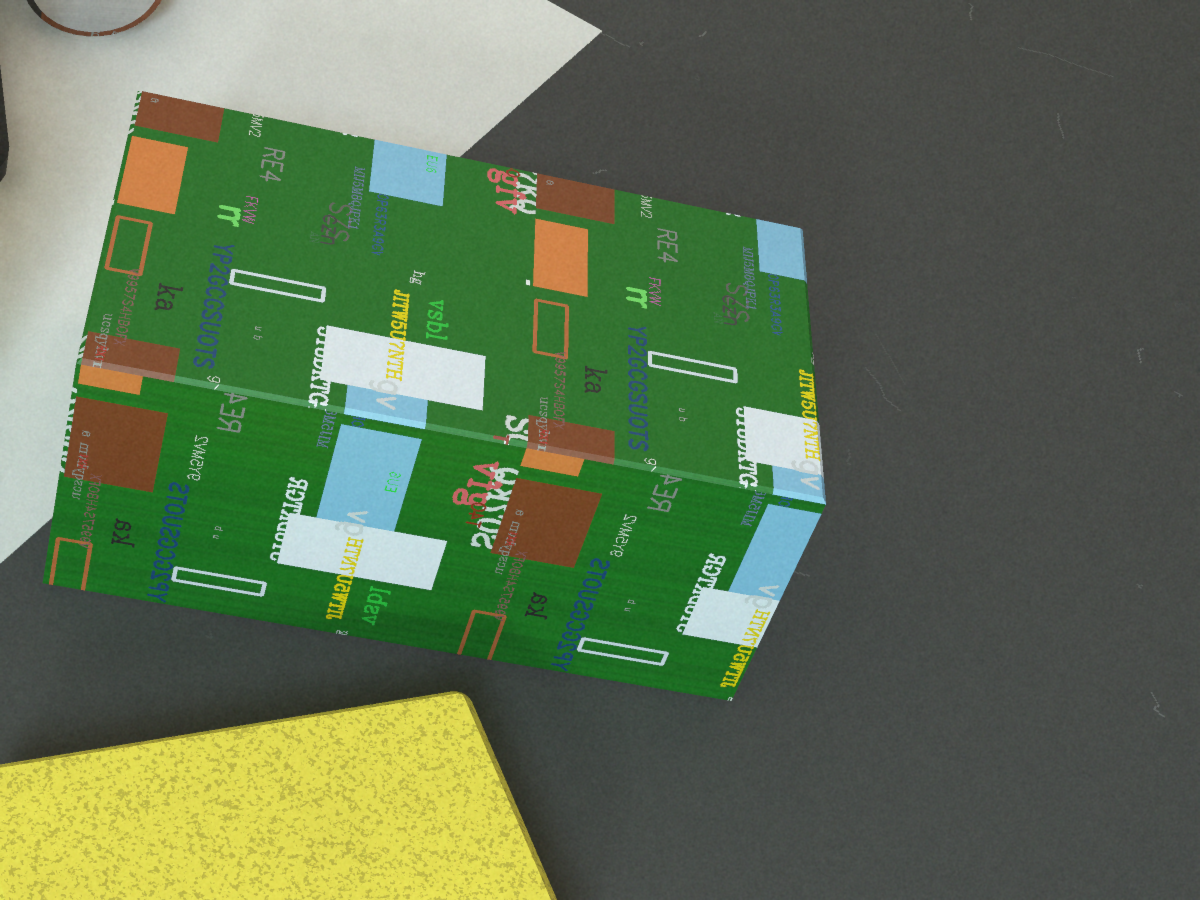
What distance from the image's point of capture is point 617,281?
460mm

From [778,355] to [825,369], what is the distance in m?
0.095

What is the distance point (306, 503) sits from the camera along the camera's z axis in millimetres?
434

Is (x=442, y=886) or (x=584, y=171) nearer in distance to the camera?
(x=442, y=886)

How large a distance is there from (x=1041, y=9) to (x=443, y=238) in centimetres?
28.7

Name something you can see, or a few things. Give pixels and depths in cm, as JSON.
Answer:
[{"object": "box", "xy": [439, 404], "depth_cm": 42.5}]

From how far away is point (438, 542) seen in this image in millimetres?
441

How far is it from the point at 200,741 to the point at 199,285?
0.276ft

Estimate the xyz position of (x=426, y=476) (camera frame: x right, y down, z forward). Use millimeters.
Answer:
(-31, 5, 429)

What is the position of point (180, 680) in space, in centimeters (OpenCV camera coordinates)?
(-7.7, 4.2, 44.4)

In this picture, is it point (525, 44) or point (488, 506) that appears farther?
point (525, 44)

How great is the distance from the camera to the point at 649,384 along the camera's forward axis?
44.3cm

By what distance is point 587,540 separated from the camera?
44.1 centimetres

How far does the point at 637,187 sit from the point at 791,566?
160 millimetres

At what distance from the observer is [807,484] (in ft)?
1.427

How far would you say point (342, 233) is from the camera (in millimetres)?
449

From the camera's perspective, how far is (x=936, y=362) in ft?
1.848

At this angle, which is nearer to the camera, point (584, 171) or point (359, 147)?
point (359, 147)
